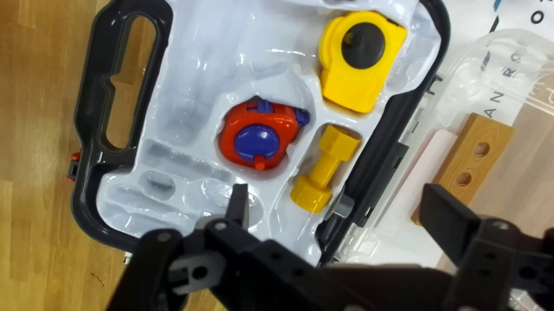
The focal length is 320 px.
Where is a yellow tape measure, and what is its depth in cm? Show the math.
Position in the image: (362, 38)
Opposite edges: (320, 41), (388, 72)
Size in the image = sqrt((388 - 320)^2 + (72 - 41)^2) = 75 px
Physical size ≈ 5.0 cm
Distance from the camera = focal length * physical size / size in the image = 320 * 5.0 / 75 = 21.3 cm
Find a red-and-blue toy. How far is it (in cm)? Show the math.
Position in the image: (264, 123)
Opposite edges: (224, 125), (290, 142)
Size in the image = sqrt((290 - 224)^2 + (142 - 125)^2) = 68 px
Physical size ≈ 5.1 cm
Distance from the camera = focal length * physical size / size in the image = 320 * 5.1 / 68 = 24.0 cm
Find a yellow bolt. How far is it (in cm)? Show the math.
Position in the image: (310, 193)
Opposite edges: (303, 207), (346, 130)
Size in the image = sqrt((346 - 303)^2 + (207 - 130)^2) = 88 px
Physical size ≈ 6.6 cm
Distance from the camera = focal length * physical size / size in the image = 320 * 6.6 / 88 = 24.0 cm
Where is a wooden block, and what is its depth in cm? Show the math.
Position in the image: (485, 135)
Opposite edges: (454, 145), (491, 167)
Size in the image = sqrt((491 - 454)^2 + (167 - 145)^2) = 43 px
Physical size ≈ 3.8 cm
Distance from the camera = focal length * physical size / size in the image = 320 * 3.8 / 43 = 28.3 cm
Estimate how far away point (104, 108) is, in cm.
23.8
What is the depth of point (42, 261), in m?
0.462
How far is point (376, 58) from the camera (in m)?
0.207
